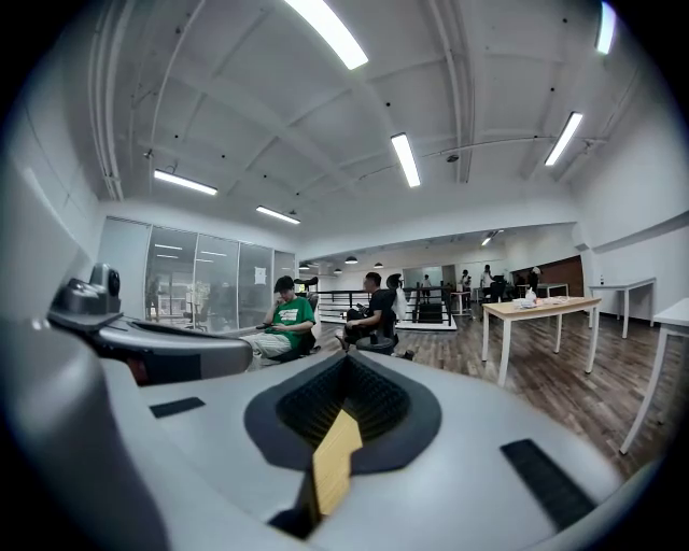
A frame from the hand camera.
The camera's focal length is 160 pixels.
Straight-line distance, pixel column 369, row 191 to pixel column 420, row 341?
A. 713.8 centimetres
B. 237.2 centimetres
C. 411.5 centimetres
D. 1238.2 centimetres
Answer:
C
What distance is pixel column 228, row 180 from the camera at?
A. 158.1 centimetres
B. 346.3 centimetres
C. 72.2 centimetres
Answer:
B
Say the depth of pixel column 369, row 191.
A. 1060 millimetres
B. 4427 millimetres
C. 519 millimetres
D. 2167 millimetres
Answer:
B
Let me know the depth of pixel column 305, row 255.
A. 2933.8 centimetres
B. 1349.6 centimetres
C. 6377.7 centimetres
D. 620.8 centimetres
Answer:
D
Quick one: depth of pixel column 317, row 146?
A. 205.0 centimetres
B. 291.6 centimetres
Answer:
B
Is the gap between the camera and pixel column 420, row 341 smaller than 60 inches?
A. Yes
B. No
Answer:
B
